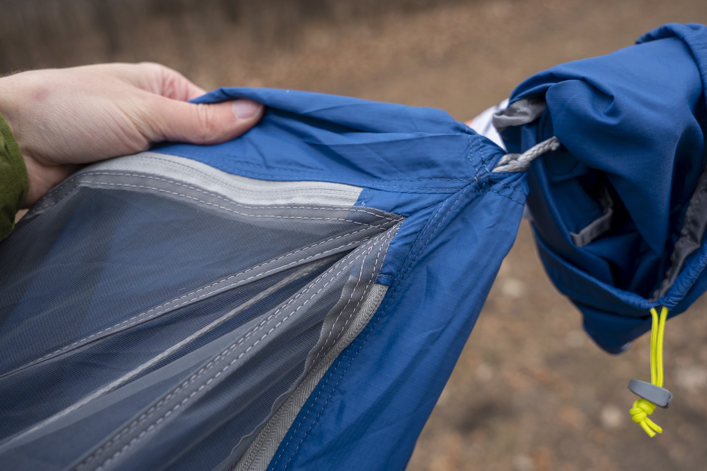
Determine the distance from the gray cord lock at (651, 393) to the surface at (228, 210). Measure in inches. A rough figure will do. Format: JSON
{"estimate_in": 10}
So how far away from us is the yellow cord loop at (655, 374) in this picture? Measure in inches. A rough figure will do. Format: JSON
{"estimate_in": 11}
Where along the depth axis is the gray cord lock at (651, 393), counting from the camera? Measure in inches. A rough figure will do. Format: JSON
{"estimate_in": 11}
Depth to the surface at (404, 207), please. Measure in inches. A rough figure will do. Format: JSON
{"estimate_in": 10}
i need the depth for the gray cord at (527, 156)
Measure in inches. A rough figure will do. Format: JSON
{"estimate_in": 11}
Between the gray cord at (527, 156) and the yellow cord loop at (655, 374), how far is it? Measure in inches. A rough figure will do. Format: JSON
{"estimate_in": 6}
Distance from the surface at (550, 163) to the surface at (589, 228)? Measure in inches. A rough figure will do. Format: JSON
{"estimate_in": 2}
